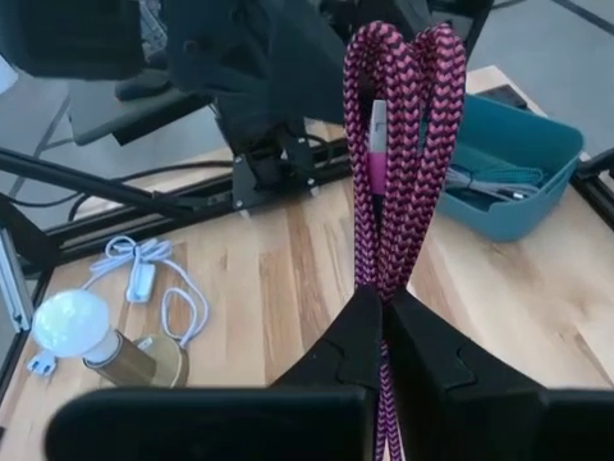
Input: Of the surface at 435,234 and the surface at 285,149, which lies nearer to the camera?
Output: Should be the surface at 435,234.
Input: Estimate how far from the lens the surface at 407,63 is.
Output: I'd say 84 mm.
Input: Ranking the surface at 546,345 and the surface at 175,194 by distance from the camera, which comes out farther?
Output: The surface at 175,194 is the more distant one.
